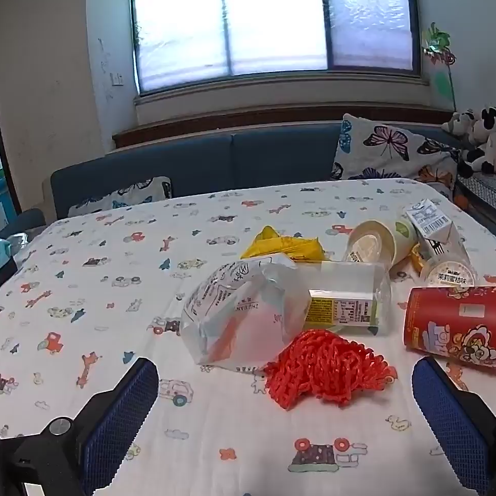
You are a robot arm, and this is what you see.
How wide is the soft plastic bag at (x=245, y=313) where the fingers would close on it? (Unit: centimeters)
Around 8.8 cm, I'd say.
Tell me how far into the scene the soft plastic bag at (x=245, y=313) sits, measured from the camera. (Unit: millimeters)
247 mm, roughly.
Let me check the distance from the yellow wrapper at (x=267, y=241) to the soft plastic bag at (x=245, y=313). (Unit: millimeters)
Looks like 105 mm.
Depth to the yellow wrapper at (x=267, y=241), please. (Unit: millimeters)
Roughly 328 mm.
